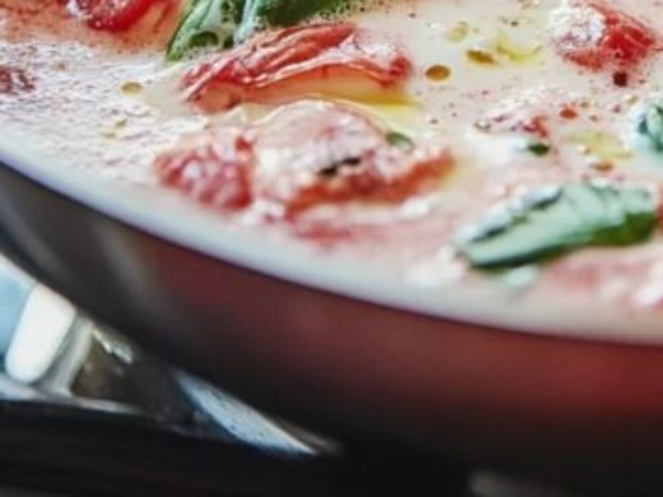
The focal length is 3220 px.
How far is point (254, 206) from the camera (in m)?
0.46
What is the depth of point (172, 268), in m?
0.39
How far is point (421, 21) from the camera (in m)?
0.51
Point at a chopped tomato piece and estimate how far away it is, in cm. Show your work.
Location: (296, 68)
Edge pixels: (180, 83), (404, 53)
Size in pixels = sqrt((404 - 180)^2 + (83 - 53)^2) = 226 px
Physical size ≈ 3.4 cm
Depth = focal length * physical size / size in pixels = 3220 * 3.4 / 226 = 48.4 cm
